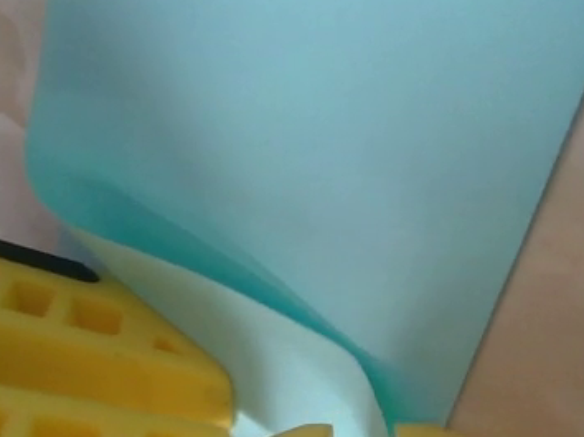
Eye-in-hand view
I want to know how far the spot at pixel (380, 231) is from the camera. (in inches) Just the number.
3.6
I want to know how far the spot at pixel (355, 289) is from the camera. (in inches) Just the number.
3.8
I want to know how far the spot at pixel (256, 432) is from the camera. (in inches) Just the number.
4.8
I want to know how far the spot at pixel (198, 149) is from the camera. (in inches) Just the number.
4.3
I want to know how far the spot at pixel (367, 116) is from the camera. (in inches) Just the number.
3.4
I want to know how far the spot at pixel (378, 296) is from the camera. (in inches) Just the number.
3.7
